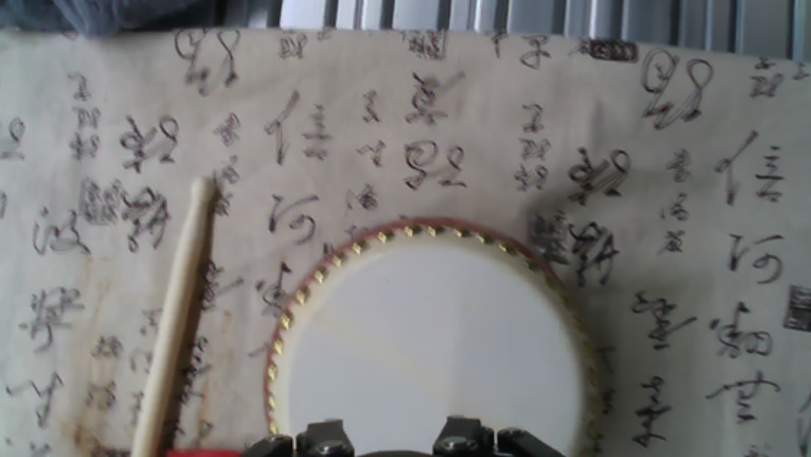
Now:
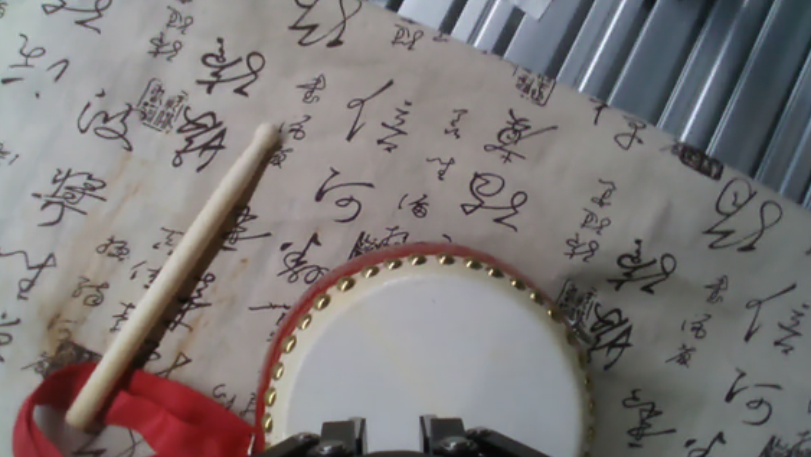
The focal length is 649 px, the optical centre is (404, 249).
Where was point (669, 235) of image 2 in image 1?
[610, 133]
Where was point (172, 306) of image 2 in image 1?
[177, 380]
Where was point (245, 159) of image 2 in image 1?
[191, 219]
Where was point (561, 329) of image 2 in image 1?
[521, 262]
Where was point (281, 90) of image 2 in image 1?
[201, 142]
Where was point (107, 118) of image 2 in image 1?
[58, 232]
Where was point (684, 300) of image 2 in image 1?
[653, 189]
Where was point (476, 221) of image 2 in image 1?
[425, 192]
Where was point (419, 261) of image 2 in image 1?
[364, 247]
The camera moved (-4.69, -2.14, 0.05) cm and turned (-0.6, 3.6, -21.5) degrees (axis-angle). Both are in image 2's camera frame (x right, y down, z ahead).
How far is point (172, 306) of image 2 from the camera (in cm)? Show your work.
Match in image 1: (177, 380)
Lens distortion: small
Without the rotation = (177, 380) rotated by (0.6, -3.6, 21.5) degrees = (99, 274)
Shift in x = 99 - 172 = -73 px
Pixels from centre = 99 - 404 = -305 px
Depth = (focal length × move right - pixels from centre × move ahead) / shift = (649 × (-4.69) - (-305) × 0.05) / (-73) = (-3043.81 - (-15.25)) / (-73) = -3028.56 / (-73) = 41.5 cm
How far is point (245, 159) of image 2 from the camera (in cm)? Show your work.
Match in image 1: (191, 219)
Lens distortion: small
Without the rotation = (191, 219) rotated by (0.6, -3.6, 21.5) degrees = (173, 126)
Shift in x = 173 - 245 = -72 px
Pixels from centre = 173 - 404 = -231 px
Depth = (focal length × move right - pixels from centre × move ahead) / shift = (649 × (-4.69) - (-231) × 0.05) / (-72) = (-3043.81 - (-11.55)) / (-72) = -3032.26 / (-72) = 42.1 cm
